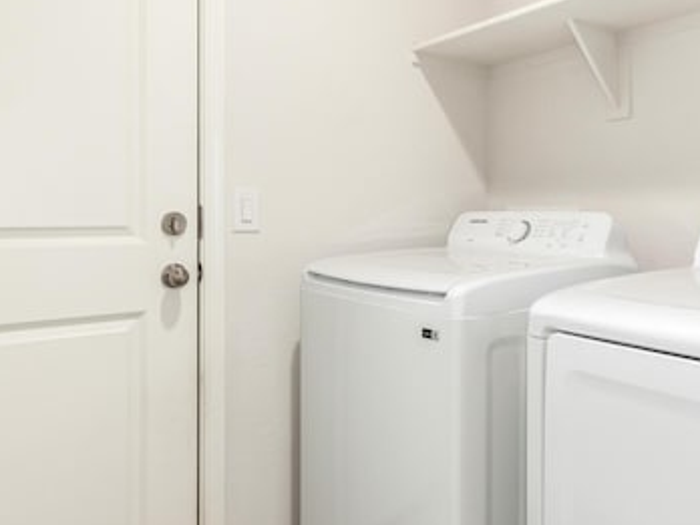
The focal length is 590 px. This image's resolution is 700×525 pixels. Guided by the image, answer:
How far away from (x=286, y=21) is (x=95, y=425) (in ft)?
3.90

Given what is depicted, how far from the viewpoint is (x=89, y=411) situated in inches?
60.9

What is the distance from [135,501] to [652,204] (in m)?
1.61

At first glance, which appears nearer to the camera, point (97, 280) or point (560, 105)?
point (97, 280)

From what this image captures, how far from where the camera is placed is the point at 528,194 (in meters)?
2.02

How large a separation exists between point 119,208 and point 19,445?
582 mm

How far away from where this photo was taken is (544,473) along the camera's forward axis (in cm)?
100

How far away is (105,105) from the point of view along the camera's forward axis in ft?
5.01

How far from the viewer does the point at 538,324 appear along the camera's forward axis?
3.25 ft

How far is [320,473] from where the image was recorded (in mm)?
1612

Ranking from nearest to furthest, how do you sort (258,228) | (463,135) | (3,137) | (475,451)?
(475,451)
(3,137)
(258,228)
(463,135)

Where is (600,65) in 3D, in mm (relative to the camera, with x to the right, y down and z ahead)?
(731, -575, 1617)

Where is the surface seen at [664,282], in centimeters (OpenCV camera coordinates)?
(61, 4, 108)

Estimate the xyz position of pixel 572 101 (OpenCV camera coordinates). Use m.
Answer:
(0.73, -0.53, 1.84)

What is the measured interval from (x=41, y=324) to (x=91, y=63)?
63cm

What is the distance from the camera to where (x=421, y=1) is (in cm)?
197

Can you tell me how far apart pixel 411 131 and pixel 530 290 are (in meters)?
0.91

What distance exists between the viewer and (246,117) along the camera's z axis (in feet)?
5.49

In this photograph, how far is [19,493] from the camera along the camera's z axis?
1484 mm

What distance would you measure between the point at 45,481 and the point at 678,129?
1.84m

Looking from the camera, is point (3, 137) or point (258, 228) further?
point (258, 228)

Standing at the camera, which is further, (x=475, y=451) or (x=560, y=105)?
(x=560, y=105)

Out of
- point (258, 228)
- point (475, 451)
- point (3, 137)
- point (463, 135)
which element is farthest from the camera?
point (463, 135)
